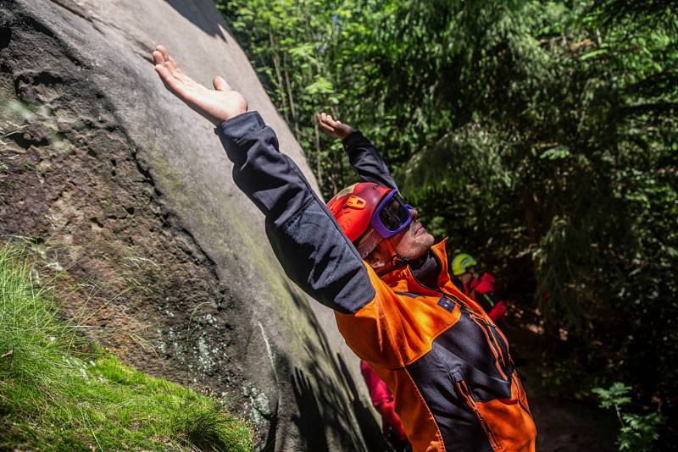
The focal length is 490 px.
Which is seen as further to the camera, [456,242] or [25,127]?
[456,242]

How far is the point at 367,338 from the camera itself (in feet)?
6.38

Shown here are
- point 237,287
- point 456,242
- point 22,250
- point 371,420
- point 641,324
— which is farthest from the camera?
point 456,242

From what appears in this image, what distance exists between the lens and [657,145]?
8039mm

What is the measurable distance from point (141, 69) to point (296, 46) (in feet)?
29.5

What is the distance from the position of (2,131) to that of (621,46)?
26.0ft

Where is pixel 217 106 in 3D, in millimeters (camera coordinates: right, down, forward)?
(-454, -448, 1839)

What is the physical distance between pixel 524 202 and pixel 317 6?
6.21m

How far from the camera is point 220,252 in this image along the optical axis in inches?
107

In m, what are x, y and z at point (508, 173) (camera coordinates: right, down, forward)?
(2.81, -0.88, 8.17)

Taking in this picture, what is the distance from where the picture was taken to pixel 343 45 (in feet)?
34.8

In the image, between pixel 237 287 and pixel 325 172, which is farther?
pixel 325 172

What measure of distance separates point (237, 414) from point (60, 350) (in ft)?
2.84

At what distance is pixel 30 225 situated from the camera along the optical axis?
233 centimetres

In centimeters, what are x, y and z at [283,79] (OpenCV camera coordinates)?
(-138, -364, 1227)

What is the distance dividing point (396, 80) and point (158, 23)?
5.46 metres

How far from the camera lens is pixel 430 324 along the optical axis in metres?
2.20

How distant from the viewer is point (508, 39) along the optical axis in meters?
7.99

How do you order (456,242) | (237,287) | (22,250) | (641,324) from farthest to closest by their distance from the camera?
(456,242), (641,324), (237,287), (22,250)

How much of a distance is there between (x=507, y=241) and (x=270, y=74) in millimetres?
6711

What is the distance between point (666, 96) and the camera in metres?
7.20

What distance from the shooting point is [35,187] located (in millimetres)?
2350
